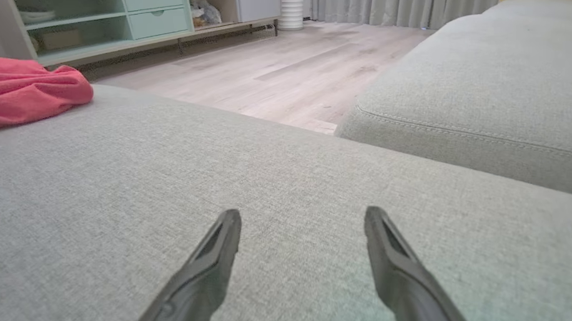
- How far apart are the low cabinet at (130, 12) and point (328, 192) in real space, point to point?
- About 2149 millimetres.
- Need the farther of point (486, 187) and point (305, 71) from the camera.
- Point (305, 71).
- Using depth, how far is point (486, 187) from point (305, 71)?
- About 1776 millimetres.
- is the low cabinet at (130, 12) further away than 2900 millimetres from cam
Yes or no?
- No.
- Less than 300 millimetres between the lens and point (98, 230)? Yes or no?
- Yes.
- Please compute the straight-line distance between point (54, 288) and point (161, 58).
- About 2433 millimetres.
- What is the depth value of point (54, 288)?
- About 121 millimetres.
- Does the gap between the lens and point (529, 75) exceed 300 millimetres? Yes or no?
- Yes.
